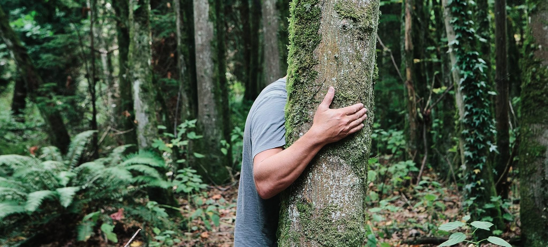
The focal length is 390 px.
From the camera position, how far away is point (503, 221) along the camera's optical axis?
18.3ft

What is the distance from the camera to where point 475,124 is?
18.6ft

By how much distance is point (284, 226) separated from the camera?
219cm

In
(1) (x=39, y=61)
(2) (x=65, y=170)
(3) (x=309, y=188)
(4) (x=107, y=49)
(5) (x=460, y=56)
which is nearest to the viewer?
(3) (x=309, y=188)

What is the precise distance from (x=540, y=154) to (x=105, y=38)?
16.3 meters

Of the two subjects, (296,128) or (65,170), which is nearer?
(296,128)

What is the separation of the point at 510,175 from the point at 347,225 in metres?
7.01

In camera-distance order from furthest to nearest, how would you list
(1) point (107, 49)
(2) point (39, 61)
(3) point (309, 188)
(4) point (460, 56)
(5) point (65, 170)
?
1. (1) point (107, 49)
2. (2) point (39, 61)
3. (5) point (65, 170)
4. (4) point (460, 56)
5. (3) point (309, 188)

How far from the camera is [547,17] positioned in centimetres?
453

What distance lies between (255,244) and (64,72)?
17.0 meters

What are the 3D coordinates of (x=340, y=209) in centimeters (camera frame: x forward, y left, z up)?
(205, -35, -46)

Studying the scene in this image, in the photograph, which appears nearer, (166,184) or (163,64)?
(166,184)

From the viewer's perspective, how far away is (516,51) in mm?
10094

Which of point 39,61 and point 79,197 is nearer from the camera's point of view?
point 79,197

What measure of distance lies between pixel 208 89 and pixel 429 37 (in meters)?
5.87

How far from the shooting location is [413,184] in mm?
8508

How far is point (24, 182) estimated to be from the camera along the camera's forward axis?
6645 mm

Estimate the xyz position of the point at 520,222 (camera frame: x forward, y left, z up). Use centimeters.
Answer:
(482, -309, -124)

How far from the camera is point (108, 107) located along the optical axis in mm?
14492

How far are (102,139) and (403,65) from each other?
7657 mm

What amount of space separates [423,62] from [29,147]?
1178 centimetres

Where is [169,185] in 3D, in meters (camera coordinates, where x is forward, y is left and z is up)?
(6.34, 1.72, -1.02)

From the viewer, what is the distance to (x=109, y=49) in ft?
58.2
